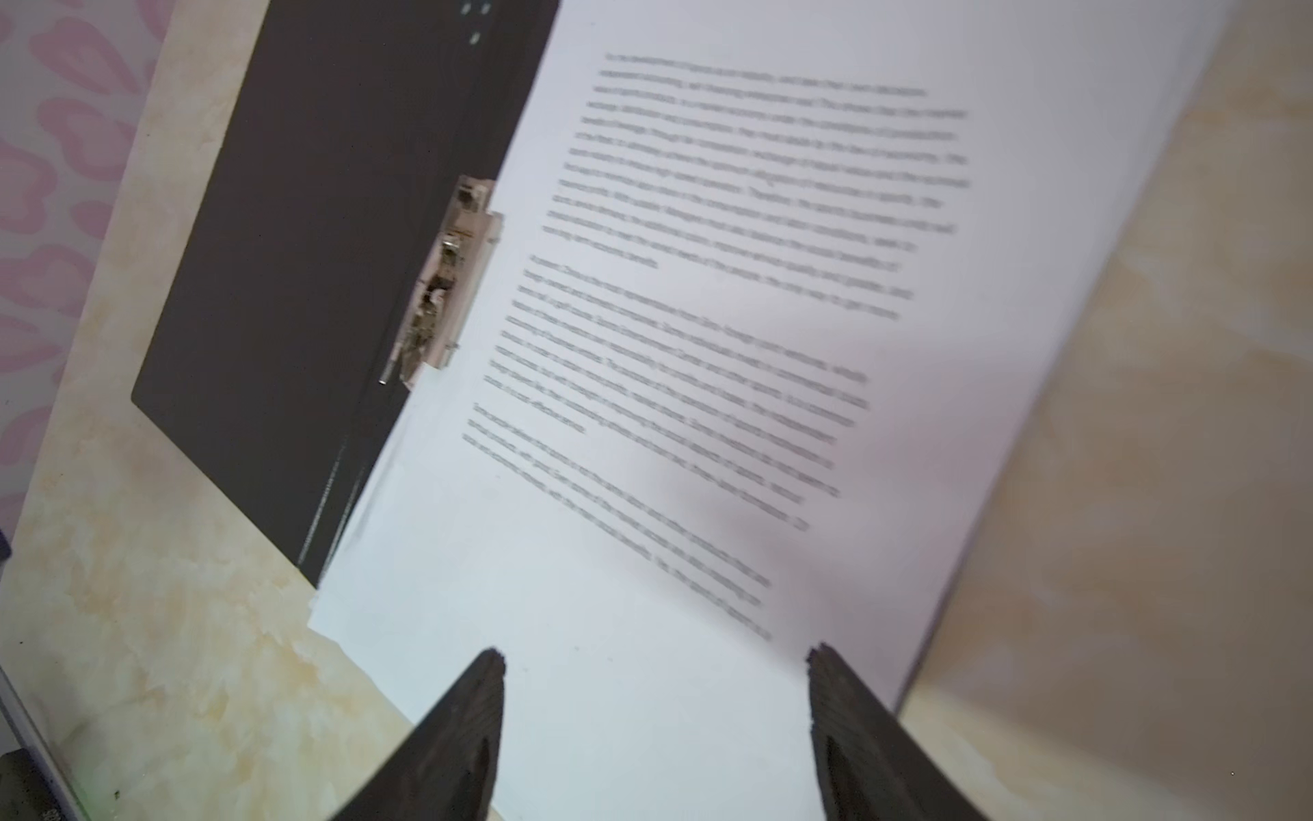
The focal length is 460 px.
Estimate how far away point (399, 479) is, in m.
0.209
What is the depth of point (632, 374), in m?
0.170
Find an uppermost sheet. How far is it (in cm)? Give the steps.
Pixel: (814, 203)
Endpoints: (504, 235), (996, 473)
Apparent size = sqrt((996 - 504)^2 + (473 - 235)^2) = 547 px
True size: about 19.7 cm
Distance from the camera = focal length * true size / apparent size = 460 * 19.7 / 547 = 16.6 cm
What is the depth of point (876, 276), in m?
0.143
